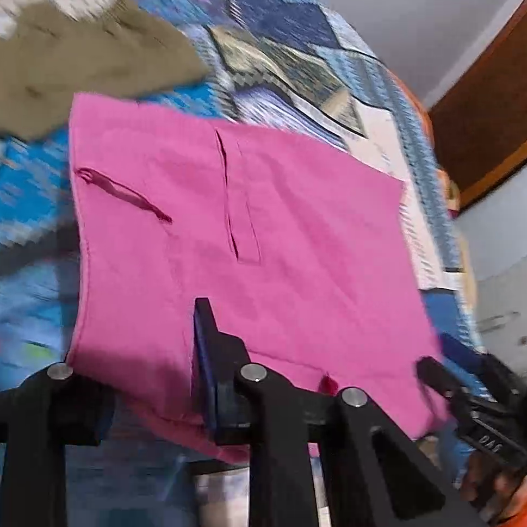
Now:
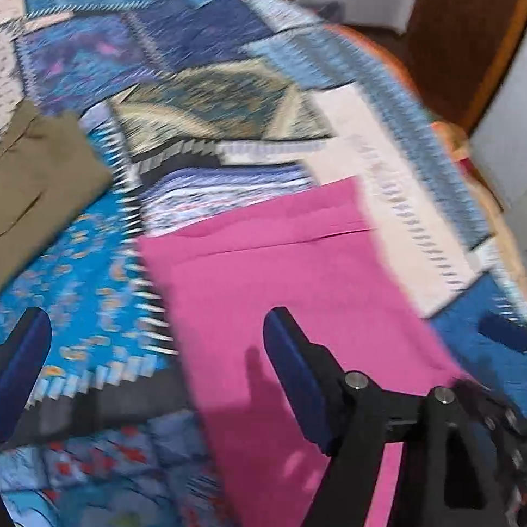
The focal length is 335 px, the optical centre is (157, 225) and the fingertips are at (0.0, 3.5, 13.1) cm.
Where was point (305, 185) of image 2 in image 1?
[345, 154]
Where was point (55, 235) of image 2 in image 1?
[138, 99]
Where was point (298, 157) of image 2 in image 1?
[341, 135]
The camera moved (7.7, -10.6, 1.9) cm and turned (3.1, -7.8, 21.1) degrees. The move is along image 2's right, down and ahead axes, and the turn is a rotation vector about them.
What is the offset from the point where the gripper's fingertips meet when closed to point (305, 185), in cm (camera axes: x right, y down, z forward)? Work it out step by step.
Same point in image 1: (345, 154)
Lens distortion: too large to triangulate
Estimated depth ≈ 28.7 cm
Right of the camera ≈ 13.8 cm
Down from the camera ≈ -3.6 cm
Offset = (right, down, depth) − fingertips = (13.8, -3.6, 28.7) − (0.0, 3.5, 13.1) = (13.8, -7.1, 15.6) cm
Would closing now pinch that exact spot? no
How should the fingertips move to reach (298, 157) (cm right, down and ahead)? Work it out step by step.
Same point in image 1: (341, 135)
Lens distortion: too large to triangulate
Estimated depth ≈ 31.5 cm
Right of the camera ≈ 14.5 cm
Down from the camera ≈ -6.9 cm
Offset = (right, down, depth) − fingertips = (14.5, -6.9, 31.5) − (0.0, 3.5, 13.1) = (14.5, -10.4, 18.4) cm
Would closing now pinch that exact spot? no
